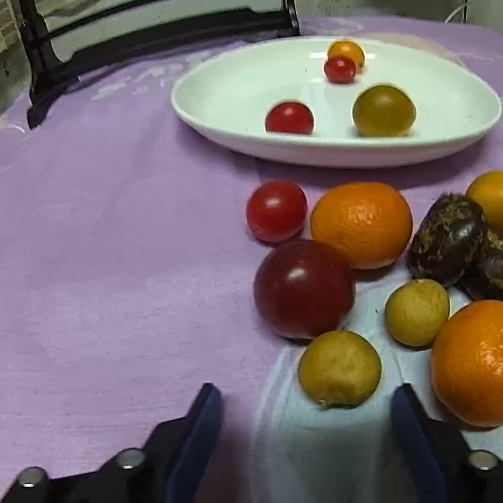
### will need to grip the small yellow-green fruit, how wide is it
approximately 28 mm

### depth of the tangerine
approximately 101 mm

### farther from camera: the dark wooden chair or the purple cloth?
the dark wooden chair

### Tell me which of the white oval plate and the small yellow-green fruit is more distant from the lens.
the white oval plate

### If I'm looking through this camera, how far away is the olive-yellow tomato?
approximately 198 mm

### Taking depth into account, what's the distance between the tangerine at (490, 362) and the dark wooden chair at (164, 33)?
approximately 494 mm

